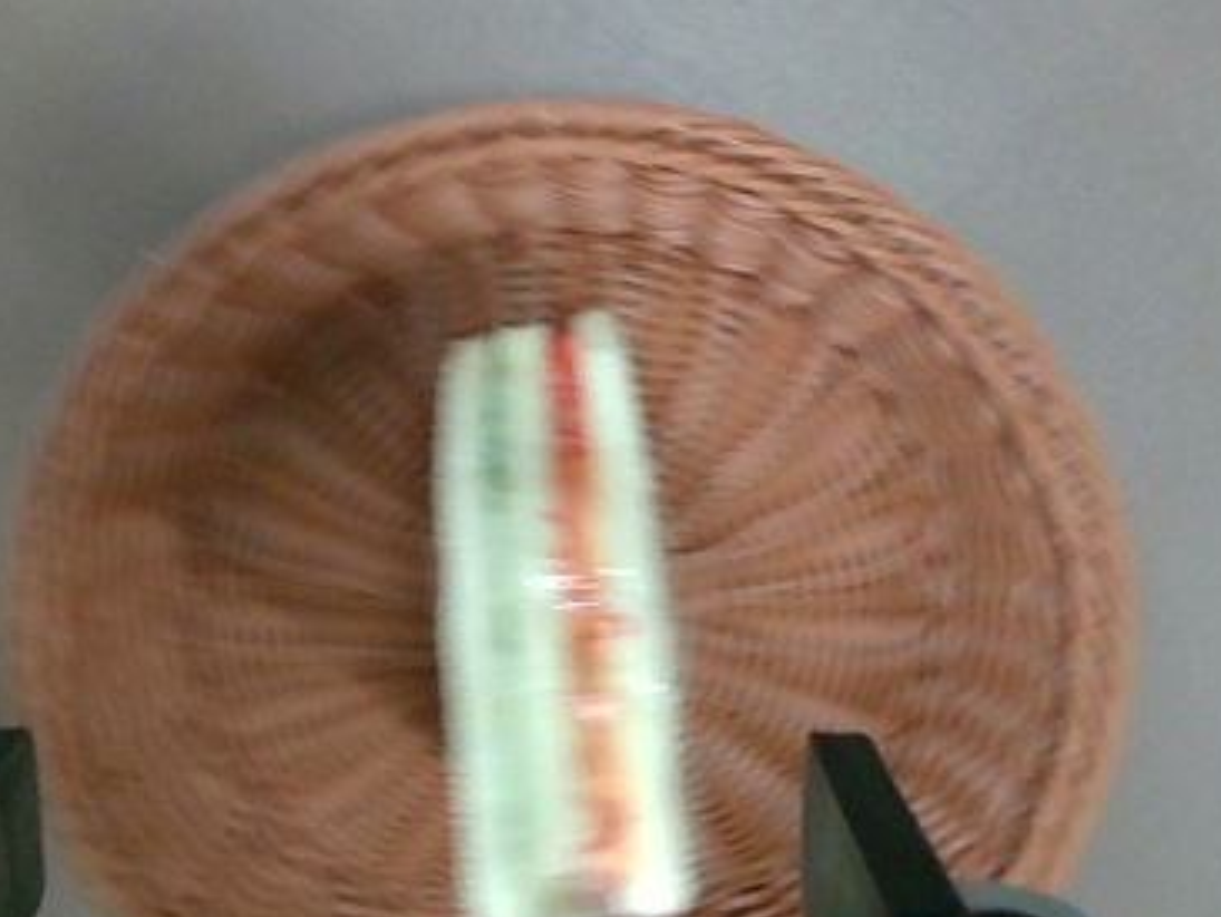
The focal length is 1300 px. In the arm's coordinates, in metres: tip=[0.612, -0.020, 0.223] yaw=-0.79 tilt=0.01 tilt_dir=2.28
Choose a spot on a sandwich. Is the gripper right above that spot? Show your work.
Sandwich: pixel (553, 637)
Spot straight below the gripper: (480, 437)
Offset right in the image ≈ 0.017 m
Offset up in the image ≈ -0.037 m
Image right, in the arm's axes = (cos(yaw), sin(yaw)) = (cos(-0.79), sin(-0.79)) = (0.704, -0.710)
Image up, in the arm's axes = (-sin(yaw), cos(yaw)) = (0.710, 0.704)
Move = offset right × image right + offset up × image up = 0.017 × (0.704, -0.710) + (-0.037) × (0.710, 0.704) = (-0.014, -0.038) m
Goal = tip + move = (0.612, -0.020) + (-0.014, -0.038) = (0.598, -0.058) m
Length of the move = √((-0.014)² + (-0.038)²) = 0.040 m
Lined up (within 0.02 m)? 0.040 ≥ 0.02, so no
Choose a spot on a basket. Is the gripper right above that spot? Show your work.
Basket: pixel (854, 386)
Spot straight below the gripper: (480, 437)
Offset right in the image ≈ 0.104 m
Offset up in the image ≈ 0.004 m
Image right, in the arm's axes = (cos(yaw), sin(yaw)) = (cos(-0.79), sin(-0.79)) = (0.704, -0.710)
Image up, in the arm's axes = (-sin(yaw), cos(yaw)) = (0.710, 0.704)
Move = offset right × image right + offset up × image up = 0.104 × (0.704, -0.710) + 0.004 × (0.710, 0.704) = (0.076, -0.071) m
Goal = tip + move = (0.612, -0.020) + (0.076, -0.071) = (0.688, -0.091) m
Length of the move = √(0.076² + (-0.071)²) = 0.104 m
Lined up (within 0.02 m)? 0.104 ≥ 0.02, so no
